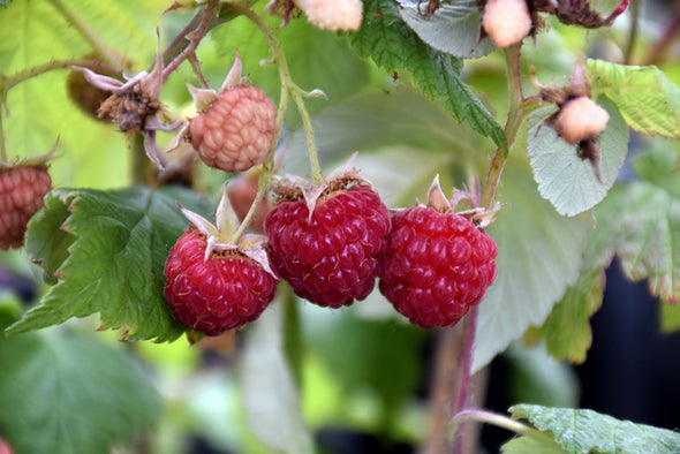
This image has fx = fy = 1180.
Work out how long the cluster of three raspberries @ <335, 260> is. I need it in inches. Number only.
2.3
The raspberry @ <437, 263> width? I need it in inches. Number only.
0.8
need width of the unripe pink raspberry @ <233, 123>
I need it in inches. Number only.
0.6
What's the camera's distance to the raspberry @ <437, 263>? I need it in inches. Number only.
8.4
